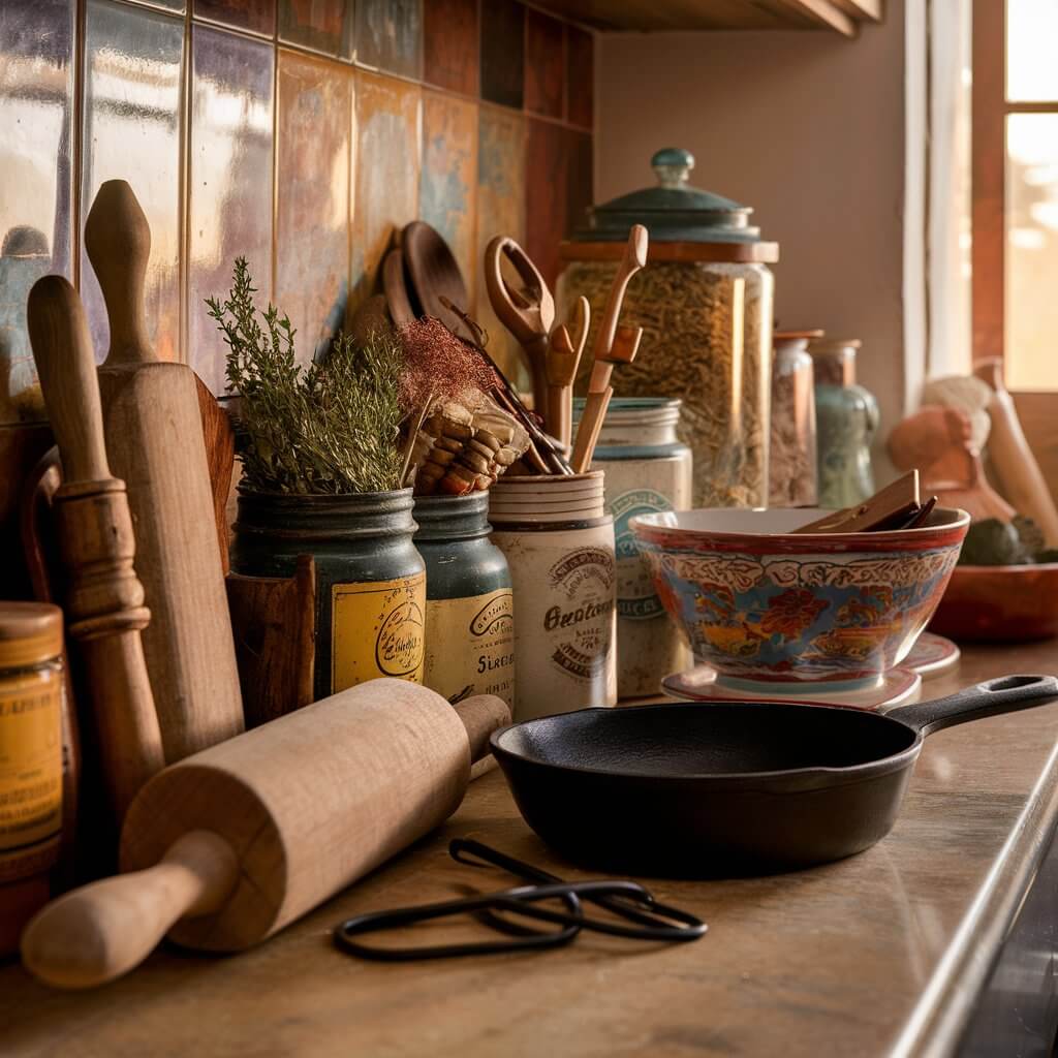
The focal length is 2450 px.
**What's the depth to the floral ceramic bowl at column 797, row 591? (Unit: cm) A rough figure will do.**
134 centimetres

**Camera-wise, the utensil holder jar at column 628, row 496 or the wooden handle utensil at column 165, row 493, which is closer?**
The wooden handle utensil

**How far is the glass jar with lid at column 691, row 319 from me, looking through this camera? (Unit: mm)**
1569 millimetres

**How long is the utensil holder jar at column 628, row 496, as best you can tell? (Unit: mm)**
175 millimetres

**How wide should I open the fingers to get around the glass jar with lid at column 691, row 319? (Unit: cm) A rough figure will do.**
13 centimetres

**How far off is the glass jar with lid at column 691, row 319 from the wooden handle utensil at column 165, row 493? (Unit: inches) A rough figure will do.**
23 inches

